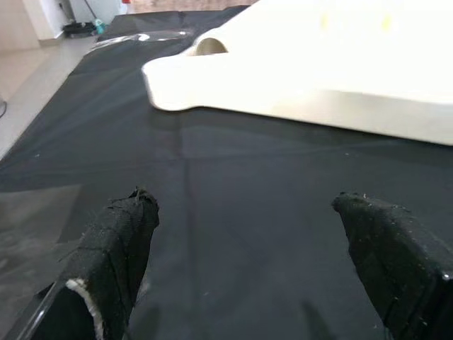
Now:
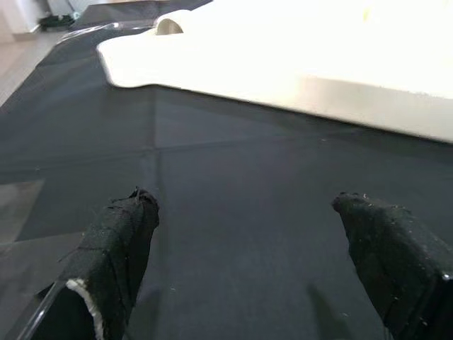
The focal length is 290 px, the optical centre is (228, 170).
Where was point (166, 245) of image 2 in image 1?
[196, 251]
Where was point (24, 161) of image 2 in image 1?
[61, 167]
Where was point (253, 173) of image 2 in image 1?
[277, 183]
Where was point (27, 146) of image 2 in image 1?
[63, 153]
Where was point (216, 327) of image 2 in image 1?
[245, 331]
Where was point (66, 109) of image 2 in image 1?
[98, 117]
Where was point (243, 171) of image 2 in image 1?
[267, 181]
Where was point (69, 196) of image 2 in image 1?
[103, 201]
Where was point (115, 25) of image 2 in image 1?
[141, 35]
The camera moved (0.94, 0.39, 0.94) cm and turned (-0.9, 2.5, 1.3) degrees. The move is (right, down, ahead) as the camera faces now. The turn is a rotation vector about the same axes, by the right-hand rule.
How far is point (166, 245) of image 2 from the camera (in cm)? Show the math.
Same point in image 1: (196, 251)
Lens distortion: small
Without the rotation = (196, 251) rotated by (0.9, -2.5, -1.3) degrees = (185, 247)
Shift in x = 185 − 166 = 19 px
Pixels from centre = 185 − 228 = -43 px
Depth = (focal length × move right − pixels from centre × move ahead) / shift = (290 × 0.94 − (-43) × 0.94) / 19 = (272.6 − (-40.42)) / 19 = 313.02 / 19 = 16.5 cm
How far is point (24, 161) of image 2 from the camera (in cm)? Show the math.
Same point in image 1: (61, 167)
Lens distortion: small
Without the rotation = (61, 167) rotated by (0.9, -2.5, -1.3) degrees = (44, 166)
Shift in x = 44 − 24 = 20 px
Pixels from centre = 44 − 228 = -184 px
Depth = (focal length × move right − pixels from centre × move ahead) / shift = (290 × 0.94 − (-184) × 0.94) / 20 = (272.6 − (-172.96)) / 20 = 445.56 / 20 = 22.3 cm
